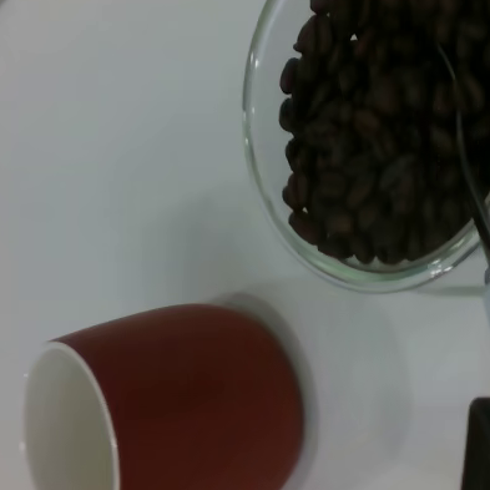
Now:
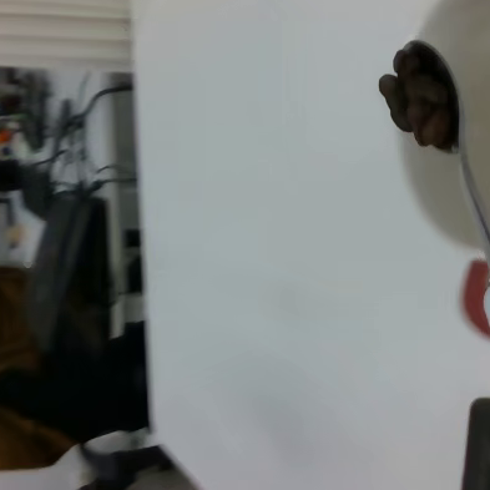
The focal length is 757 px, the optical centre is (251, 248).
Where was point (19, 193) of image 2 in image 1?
out of view
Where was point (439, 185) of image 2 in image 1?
out of view
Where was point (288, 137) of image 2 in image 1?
[6, 420]
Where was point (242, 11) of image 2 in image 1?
out of view
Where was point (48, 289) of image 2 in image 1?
out of view
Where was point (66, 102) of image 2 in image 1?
out of view
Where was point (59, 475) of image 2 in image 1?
out of view
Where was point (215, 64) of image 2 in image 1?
out of view
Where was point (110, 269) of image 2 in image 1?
out of view
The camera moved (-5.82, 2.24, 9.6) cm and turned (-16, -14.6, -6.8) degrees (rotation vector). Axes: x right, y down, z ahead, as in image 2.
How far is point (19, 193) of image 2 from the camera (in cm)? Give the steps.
In image 1: out of view, so can't triangulate
Depth: about 217.5 cm
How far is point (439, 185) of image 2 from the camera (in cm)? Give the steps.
In image 1: out of view, so can't triangulate
Depth: about 23.0 cm
